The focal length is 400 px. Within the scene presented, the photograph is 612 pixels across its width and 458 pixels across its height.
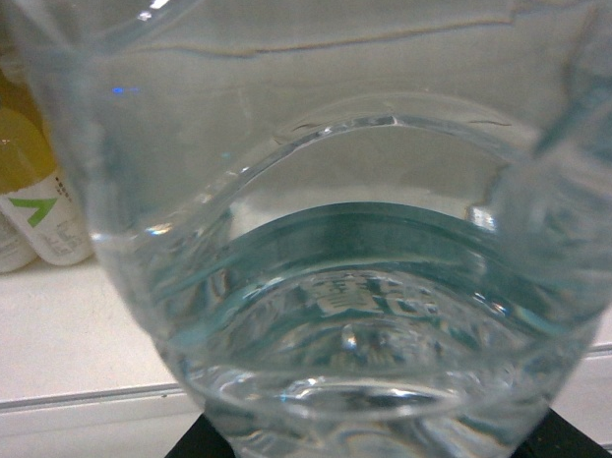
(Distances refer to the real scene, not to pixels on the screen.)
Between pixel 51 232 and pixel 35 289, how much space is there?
3.78 inches

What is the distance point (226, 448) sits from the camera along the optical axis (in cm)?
7.0

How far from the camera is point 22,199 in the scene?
279mm

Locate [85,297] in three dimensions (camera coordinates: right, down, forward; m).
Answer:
(-0.187, 0.058, 0.337)

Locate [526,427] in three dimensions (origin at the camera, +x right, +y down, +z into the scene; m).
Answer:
(0.038, 0.034, 0.066)

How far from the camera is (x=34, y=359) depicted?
315mm

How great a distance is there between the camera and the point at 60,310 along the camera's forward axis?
0.346m

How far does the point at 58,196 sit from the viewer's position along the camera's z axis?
0.931ft

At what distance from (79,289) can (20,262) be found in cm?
5.9

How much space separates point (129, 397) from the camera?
0.266 metres

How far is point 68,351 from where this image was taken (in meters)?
0.314

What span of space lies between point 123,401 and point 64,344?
0.092 meters

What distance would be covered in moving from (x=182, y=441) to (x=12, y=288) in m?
0.391

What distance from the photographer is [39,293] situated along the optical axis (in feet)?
1.196

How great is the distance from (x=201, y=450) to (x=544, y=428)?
60mm

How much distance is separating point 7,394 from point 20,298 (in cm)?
11.6

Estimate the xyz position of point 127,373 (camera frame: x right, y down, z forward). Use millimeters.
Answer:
(-126, 103, 280)

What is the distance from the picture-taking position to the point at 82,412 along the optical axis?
0.272 metres
